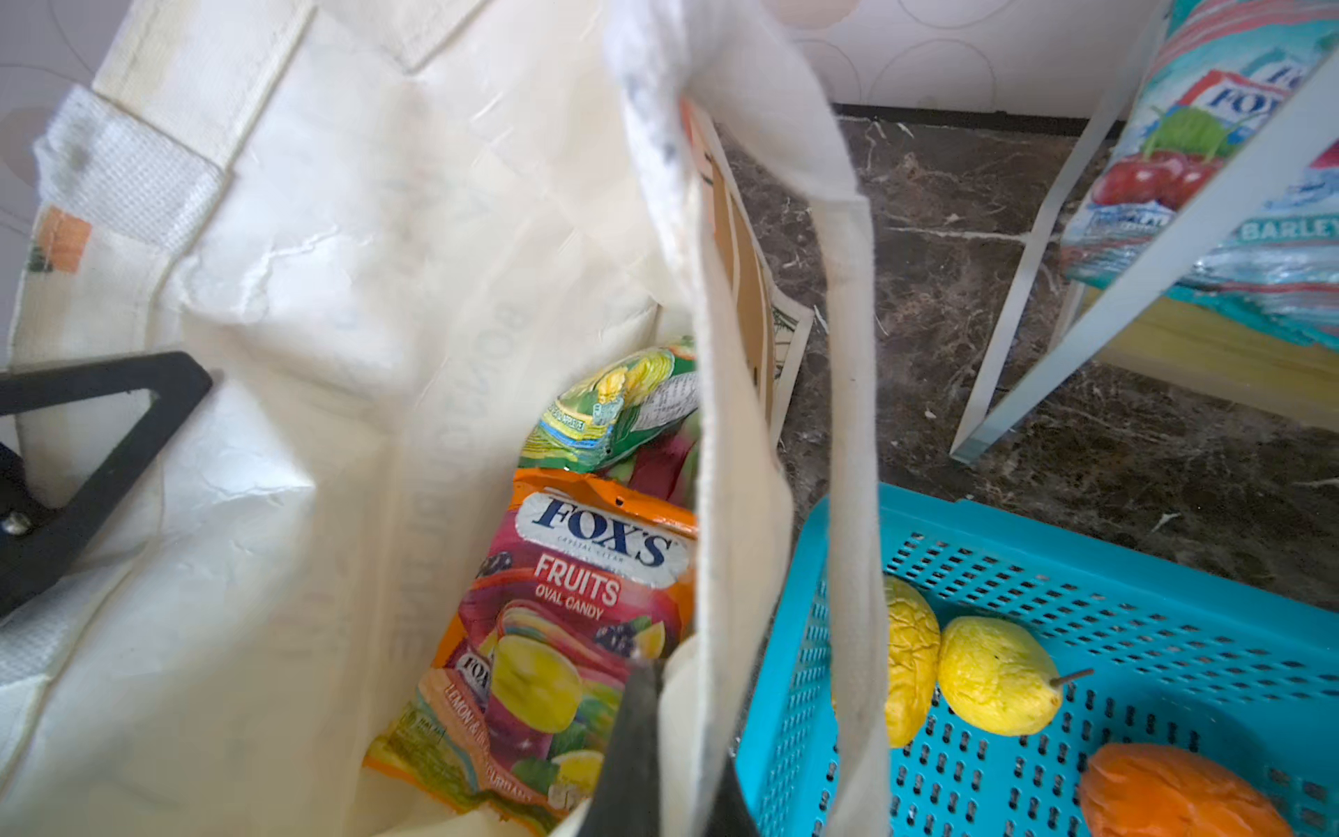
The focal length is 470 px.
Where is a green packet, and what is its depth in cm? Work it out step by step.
Pixel: (621, 408)
Edge pixels: (590, 376), (632, 451)
Apparent size = sqrt((632 - 590)^2 + (451 - 376)^2) = 86 px
True size ≈ 4.7 cm
Distance = focal length * true size / apparent size = 470 * 4.7 / 86 = 25.7 cm
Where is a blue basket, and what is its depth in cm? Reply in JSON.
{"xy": [1215, 660], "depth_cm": 20.6}
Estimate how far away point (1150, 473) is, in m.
0.288
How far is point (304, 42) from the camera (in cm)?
14.8
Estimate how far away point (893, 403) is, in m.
0.340
